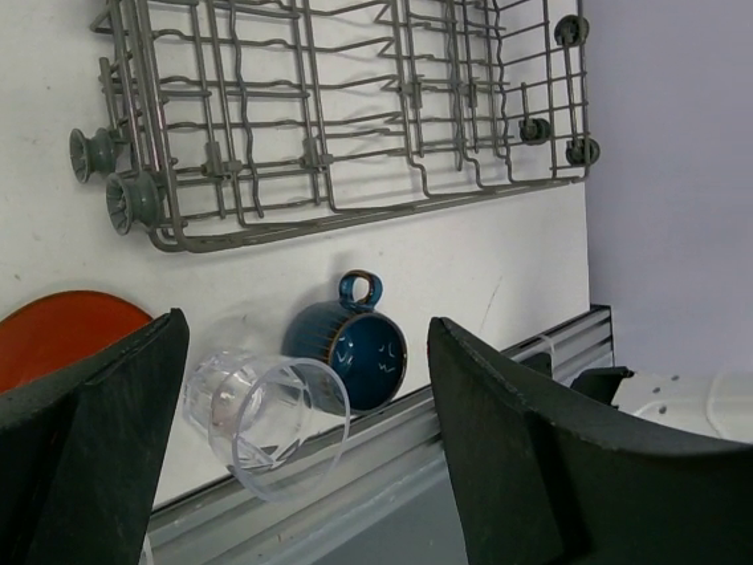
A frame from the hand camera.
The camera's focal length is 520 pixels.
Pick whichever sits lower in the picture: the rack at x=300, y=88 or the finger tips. In the picture, the finger tips appear lower than the rack at x=300, y=88.
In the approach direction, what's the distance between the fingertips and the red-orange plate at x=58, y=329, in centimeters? Looks like 7.3 cm.
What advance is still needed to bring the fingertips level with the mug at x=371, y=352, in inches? It's 5.1 in.
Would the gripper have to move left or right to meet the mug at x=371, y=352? Right, judging by the image.
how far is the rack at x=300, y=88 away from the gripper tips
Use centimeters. About 29.5 cm.
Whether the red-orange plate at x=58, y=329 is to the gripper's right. no
